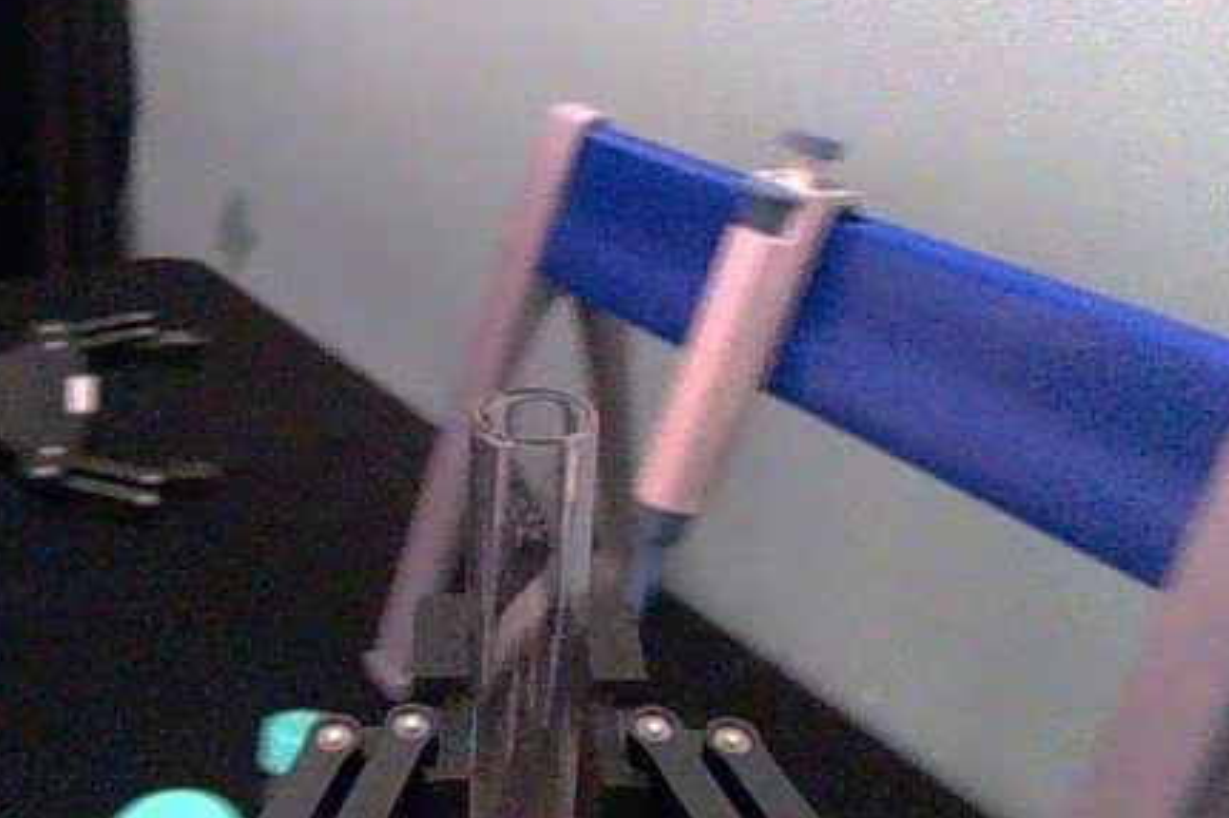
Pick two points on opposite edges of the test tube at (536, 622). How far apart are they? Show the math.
Physical size ≈ 1.3 cm
Edges: (476, 622), (581, 623)
Size in the image = √((581 − 476)² + (623 − 622)²) = 105 px
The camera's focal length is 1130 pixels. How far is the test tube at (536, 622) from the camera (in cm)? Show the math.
Depth = focal length × physical size ÷ size in the image = 1130 × 1.3 ÷ 105 = 14.0 cm
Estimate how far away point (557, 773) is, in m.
0.14
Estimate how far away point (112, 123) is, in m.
1.07
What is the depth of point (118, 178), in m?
1.10
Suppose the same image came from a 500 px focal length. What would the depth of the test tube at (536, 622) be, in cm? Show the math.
Depth = focal length × physical size ÷ size in the image = 500 × 1.3 ÷ 105 = 6.2 cm
